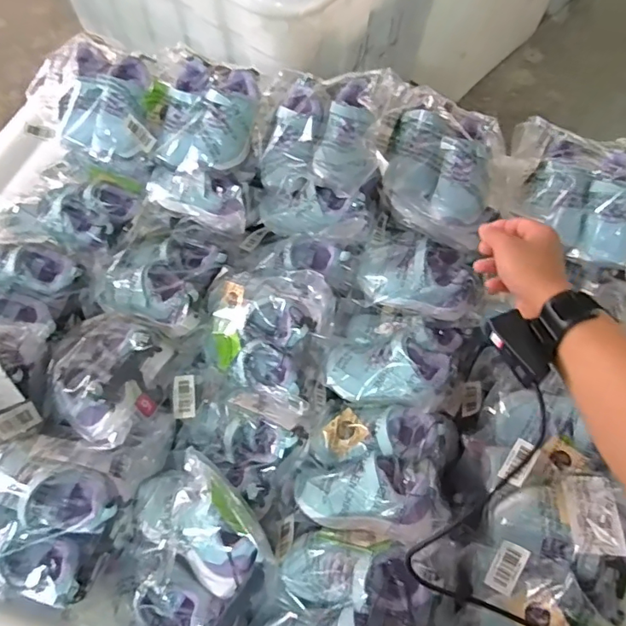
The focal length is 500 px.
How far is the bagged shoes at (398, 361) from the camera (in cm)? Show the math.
Edges: (325, 354), (465, 354)
Real size ≈ 17.6 cm
Apparent size = 465 - 325 = 140 px
Depth = focal length · real size / apparent size = 500 · 17.6 / 140 = 62.9 cm
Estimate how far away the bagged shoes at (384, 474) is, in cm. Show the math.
Edges: (295, 472), (442, 472)
Real size ≈ 16.8 cm
Apparent size = 442 - 295 = 147 px
Depth = focal length · real size / apparent size = 500 · 16.8 / 147 = 57.1 cm
